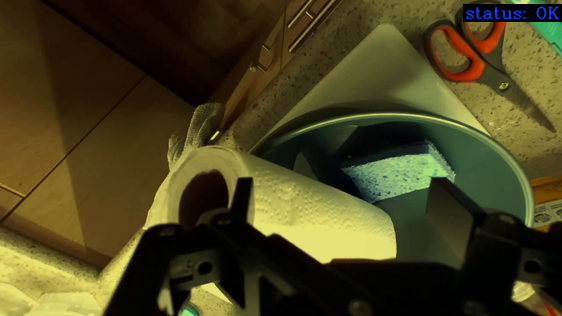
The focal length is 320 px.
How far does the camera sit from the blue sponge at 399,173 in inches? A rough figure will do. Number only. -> 14
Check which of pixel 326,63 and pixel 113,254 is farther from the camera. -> pixel 113,254
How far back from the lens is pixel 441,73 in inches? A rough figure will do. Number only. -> 13
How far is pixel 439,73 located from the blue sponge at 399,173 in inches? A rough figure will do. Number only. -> 4
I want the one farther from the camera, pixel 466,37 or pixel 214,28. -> pixel 214,28
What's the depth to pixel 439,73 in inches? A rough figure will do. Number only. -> 13
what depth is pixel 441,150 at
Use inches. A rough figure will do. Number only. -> 13
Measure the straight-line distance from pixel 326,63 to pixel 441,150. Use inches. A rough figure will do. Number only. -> 6
